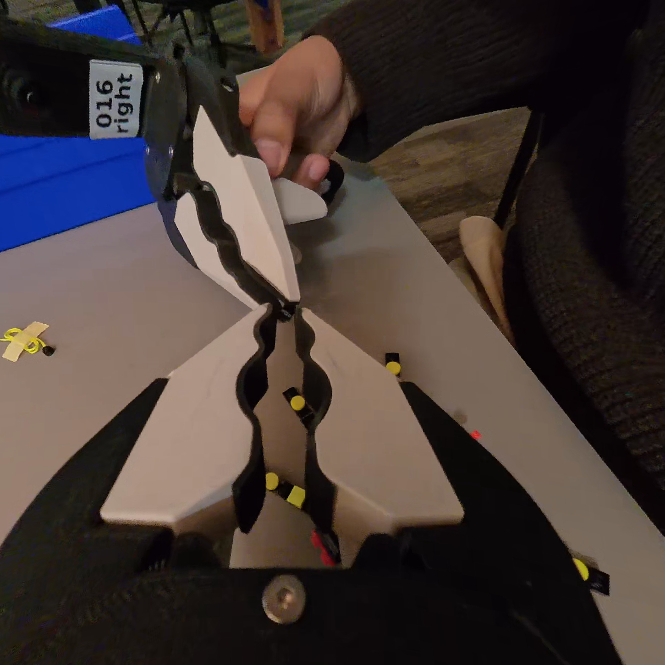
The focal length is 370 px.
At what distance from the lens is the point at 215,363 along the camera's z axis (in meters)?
0.098

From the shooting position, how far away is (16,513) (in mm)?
179

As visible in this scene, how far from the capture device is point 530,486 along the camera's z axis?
0.182m

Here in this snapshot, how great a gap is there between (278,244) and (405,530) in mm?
116

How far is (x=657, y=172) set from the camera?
0.609 ft

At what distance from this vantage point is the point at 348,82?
25.4cm

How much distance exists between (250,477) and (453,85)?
298 millimetres

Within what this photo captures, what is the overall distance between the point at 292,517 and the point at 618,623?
133 mm

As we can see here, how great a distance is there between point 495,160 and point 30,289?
1.703 m

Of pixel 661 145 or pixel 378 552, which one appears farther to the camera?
pixel 661 145

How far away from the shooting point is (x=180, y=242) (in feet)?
0.669

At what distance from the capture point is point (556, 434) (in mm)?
196

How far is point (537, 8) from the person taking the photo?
0.260m

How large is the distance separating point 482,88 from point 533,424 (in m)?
0.232

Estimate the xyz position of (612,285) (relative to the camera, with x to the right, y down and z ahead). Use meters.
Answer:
(0.135, -0.022, 0.201)

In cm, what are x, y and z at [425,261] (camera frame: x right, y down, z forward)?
(6.3, -4.9, 27.2)

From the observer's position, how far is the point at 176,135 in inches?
7.26

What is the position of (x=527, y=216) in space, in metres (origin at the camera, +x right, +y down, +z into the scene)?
(0.122, -0.073, 0.258)

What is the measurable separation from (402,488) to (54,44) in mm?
227
